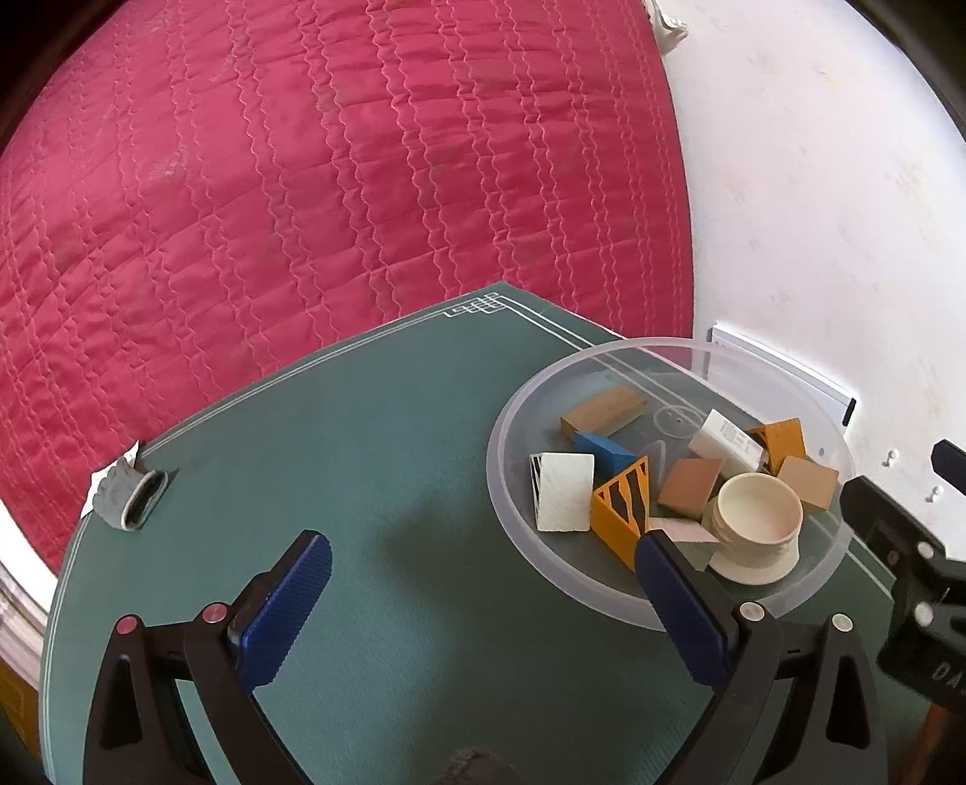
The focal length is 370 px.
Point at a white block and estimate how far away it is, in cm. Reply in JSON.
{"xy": [564, 491], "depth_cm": 19.0}
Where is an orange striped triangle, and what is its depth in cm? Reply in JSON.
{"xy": [621, 502], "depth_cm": 16.8}
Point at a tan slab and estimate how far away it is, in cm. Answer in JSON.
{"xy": [604, 410], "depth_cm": 24.7}
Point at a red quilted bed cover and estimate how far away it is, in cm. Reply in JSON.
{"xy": [301, 182], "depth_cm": 37.2}
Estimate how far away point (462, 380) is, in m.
0.342
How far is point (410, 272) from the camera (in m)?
0.503
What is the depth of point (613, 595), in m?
0.126
